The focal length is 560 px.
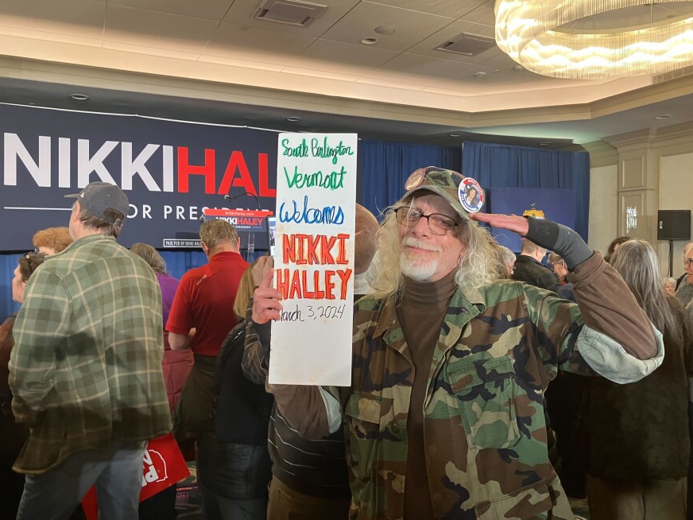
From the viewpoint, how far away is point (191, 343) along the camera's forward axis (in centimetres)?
266

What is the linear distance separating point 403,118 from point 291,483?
5174 millimetres

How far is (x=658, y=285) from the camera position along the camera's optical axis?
2003 millimetres

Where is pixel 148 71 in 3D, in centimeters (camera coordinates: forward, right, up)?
(509, -179, 170)

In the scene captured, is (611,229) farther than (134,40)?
Yes

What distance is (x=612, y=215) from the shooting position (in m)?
7.60

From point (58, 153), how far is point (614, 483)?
5.07 metres

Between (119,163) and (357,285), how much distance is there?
4378mm

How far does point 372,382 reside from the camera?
1.30 m

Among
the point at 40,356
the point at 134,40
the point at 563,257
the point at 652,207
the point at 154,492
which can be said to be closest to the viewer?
the point at 563,257

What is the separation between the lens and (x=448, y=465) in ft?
3.92

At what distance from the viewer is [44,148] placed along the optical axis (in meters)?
5.09

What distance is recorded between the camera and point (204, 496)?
2029 millimetres

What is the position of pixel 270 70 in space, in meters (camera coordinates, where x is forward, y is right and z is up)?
(5.63, -0.76, 1.89)

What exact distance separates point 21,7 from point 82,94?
1.07 m

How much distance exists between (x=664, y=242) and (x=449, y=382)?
6.78 meters

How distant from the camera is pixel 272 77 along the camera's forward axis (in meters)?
5.64

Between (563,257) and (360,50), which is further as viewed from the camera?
(360,50)

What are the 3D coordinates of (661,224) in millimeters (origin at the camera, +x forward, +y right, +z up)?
(6510, 3632, 408)

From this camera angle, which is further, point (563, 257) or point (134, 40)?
point (134, 40)

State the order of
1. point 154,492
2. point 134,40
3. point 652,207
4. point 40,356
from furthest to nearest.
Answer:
point 652,207 > point 134,40 > point 154,492 > point 40,356

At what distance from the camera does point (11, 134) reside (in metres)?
4.97

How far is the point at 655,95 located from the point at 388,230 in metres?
5.19
